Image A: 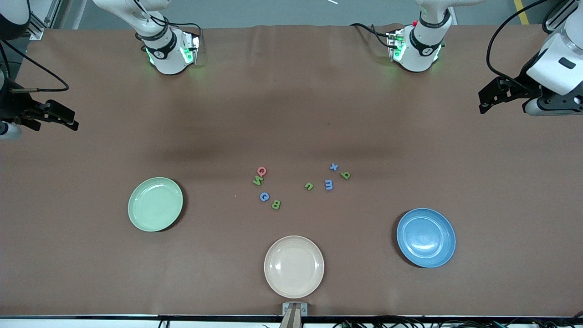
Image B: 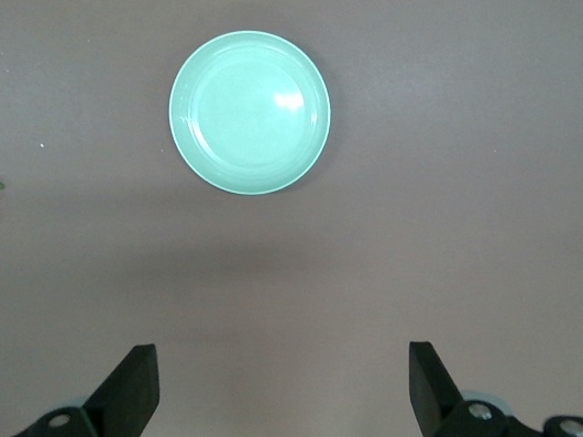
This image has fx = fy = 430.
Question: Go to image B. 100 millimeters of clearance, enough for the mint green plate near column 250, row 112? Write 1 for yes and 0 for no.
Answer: 0

